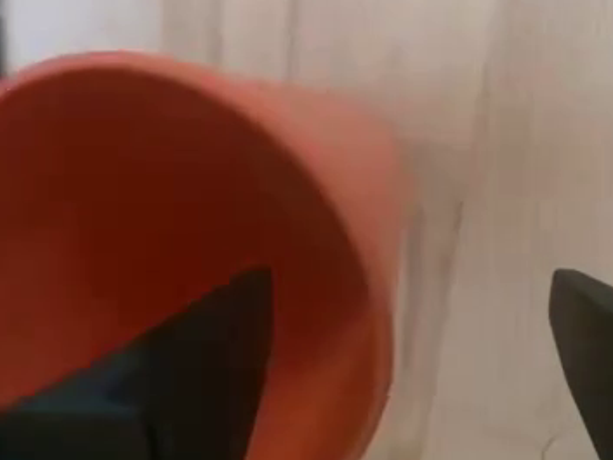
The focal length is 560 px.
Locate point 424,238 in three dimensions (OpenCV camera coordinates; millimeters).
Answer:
(42, 3, 195)

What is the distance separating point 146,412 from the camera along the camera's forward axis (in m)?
0.059

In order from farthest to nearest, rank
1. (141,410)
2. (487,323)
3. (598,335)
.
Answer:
(487,323) → (598,335) → (141,410)

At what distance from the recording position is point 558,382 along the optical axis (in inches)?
7.70

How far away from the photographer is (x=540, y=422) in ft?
0.662

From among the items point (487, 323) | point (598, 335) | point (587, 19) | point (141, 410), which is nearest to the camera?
point (141, 410)

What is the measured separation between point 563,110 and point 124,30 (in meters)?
0.154

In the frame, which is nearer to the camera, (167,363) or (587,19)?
(167,363)

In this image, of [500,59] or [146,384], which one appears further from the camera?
[500,59]

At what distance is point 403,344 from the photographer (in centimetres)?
20.8

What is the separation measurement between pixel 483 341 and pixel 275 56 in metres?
0.124

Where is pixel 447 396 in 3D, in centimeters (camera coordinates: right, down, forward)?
(5.3, 6.3, 20.9)

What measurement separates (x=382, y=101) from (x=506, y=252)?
6.7 cm

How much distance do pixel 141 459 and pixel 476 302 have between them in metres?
0.158

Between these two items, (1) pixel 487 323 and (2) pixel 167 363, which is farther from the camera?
(1) pixel 487 323

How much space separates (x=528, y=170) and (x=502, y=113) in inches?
0.82

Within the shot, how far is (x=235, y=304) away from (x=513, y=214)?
0.417 ft

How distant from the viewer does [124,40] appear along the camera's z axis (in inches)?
8.14

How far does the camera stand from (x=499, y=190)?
0.601 feet

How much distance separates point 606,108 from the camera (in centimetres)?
16.7

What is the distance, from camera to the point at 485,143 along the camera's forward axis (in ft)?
0.592

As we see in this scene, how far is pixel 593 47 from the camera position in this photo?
0.536 ft

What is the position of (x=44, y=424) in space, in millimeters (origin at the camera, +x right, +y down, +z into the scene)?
(-20, 15, 46)
